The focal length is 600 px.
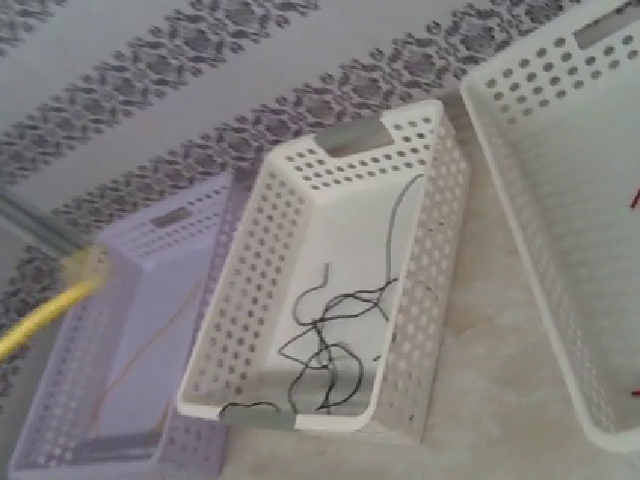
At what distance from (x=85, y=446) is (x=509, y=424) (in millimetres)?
509

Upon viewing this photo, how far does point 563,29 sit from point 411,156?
0.539 ft

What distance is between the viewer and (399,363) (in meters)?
0.417

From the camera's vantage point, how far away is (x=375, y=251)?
22.81 inches

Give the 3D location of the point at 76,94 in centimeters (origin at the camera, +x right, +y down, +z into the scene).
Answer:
(-28.4, -16.9, 69.3)

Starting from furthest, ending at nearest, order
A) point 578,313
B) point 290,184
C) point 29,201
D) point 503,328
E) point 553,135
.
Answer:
1. point 29,201
2. point 290,184
3. point 553,135
4. point 503,328
5. point 578,313

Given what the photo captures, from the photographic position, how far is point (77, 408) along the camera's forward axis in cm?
69.3

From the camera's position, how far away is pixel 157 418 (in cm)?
63.7

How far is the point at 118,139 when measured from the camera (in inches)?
29.43

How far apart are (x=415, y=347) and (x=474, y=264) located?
0.346ft

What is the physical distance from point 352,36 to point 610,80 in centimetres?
23.0

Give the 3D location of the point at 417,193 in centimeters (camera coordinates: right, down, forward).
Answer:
(9.4, -4.4, 58.7)

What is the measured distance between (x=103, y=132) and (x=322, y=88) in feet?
0.956

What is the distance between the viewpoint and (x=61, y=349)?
2.303 ft

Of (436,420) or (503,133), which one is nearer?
(436,420)

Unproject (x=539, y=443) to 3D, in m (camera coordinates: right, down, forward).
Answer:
(0.147, 0.136, 0.391)

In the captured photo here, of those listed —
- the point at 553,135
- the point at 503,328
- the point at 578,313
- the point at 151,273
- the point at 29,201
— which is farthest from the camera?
the point at 29,201

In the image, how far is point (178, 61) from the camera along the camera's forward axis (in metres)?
0.633

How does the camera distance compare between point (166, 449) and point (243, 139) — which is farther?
point (243, 139)

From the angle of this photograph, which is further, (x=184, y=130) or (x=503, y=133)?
(x=184, y=130)

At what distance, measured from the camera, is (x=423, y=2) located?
1.773 ft

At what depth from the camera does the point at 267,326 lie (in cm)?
59.8

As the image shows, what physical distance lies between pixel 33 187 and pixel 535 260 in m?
0.731
